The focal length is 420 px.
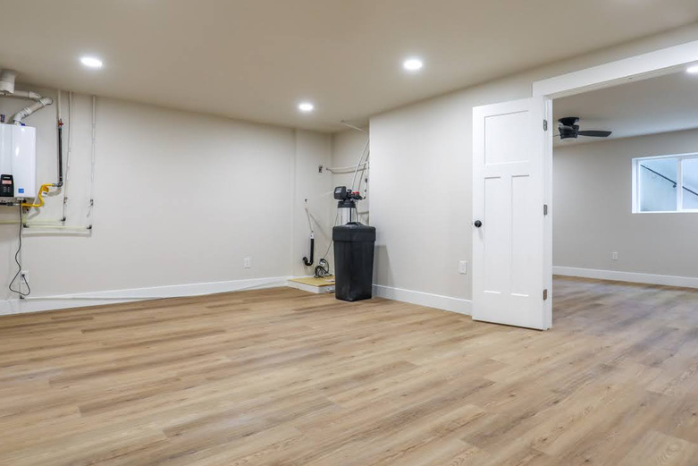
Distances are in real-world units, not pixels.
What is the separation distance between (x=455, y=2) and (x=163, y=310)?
4.05 meters

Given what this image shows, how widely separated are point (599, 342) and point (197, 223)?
469 cm

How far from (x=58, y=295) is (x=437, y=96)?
15.3 feet

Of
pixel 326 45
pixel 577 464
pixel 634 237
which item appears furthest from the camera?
pixel 634 237

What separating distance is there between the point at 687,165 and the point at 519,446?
682 cm

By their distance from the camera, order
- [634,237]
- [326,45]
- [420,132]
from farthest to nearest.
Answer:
[634,237] > [420,132] > [326,45]

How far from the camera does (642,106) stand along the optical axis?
16.1 feet

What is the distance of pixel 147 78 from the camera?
4220 millimetres

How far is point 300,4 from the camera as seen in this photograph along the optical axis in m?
2.72

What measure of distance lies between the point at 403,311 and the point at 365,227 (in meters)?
1.17

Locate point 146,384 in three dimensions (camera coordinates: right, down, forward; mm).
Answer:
(-1175, 874, 2567)

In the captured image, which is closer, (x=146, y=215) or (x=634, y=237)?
(x=146, y=215)

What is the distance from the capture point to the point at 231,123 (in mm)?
5873

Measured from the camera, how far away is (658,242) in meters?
6.48

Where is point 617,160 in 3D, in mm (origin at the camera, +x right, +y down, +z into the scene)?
(4625, -1252, 6958)

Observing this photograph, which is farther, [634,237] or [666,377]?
[634,237]

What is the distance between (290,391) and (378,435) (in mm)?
685

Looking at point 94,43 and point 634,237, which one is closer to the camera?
point 94,43

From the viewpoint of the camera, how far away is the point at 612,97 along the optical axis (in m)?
4.52

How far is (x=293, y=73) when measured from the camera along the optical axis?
13.2ft

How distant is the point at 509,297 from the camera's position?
3.81 m

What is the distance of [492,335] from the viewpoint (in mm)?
3507

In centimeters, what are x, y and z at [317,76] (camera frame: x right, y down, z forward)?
(-30, -155, 410)
